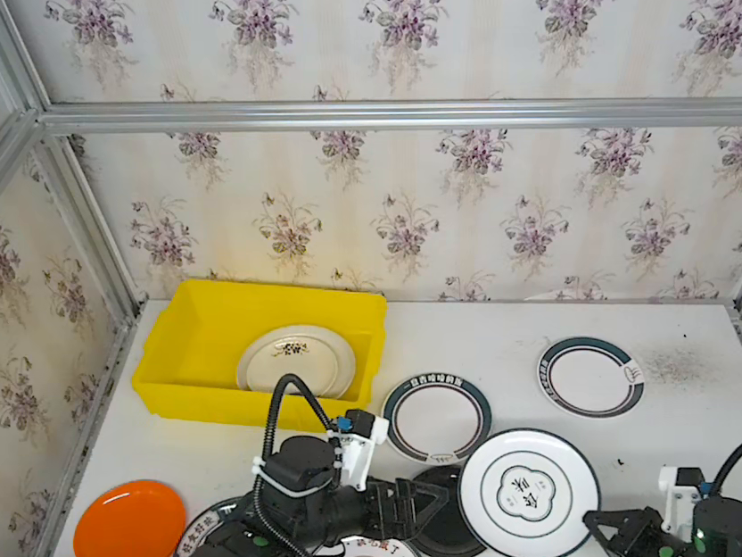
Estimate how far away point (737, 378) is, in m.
1.143
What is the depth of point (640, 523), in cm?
71.6
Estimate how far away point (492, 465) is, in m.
0.856
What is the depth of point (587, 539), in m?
0.790
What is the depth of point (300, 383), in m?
0.725
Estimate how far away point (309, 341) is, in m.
1.144
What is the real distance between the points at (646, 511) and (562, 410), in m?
0.358
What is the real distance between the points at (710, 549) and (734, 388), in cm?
57.2
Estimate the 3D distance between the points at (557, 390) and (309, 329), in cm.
44.4
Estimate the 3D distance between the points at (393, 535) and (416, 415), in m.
0.358
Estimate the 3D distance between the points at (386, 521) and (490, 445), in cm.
19.8
